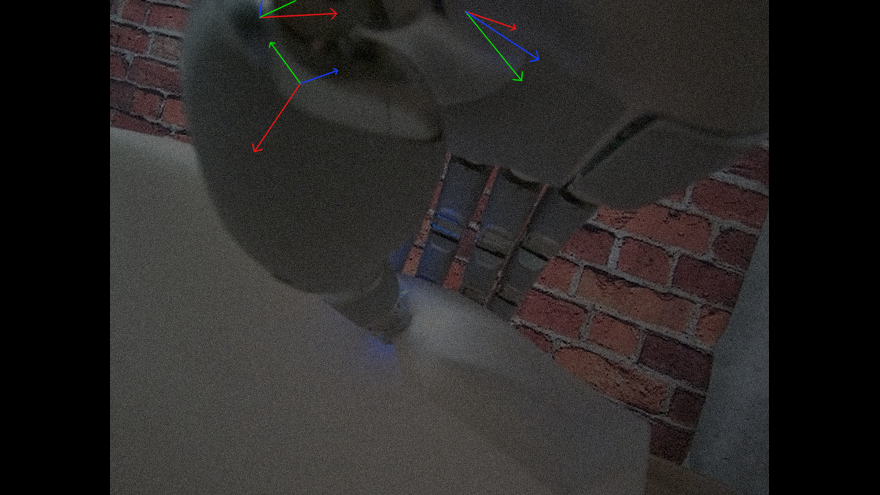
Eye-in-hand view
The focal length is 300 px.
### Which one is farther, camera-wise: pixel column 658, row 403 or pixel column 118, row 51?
pixel column 118, row 51

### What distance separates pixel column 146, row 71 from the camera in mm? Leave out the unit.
777

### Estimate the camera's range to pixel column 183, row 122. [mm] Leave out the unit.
751

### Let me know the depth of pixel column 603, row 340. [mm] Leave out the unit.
558

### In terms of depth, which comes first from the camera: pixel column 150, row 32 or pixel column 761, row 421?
pixel column 761, row 421

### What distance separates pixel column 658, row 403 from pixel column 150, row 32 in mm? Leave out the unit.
1369

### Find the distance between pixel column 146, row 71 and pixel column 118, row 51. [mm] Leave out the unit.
106

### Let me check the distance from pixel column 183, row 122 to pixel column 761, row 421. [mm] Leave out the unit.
1307

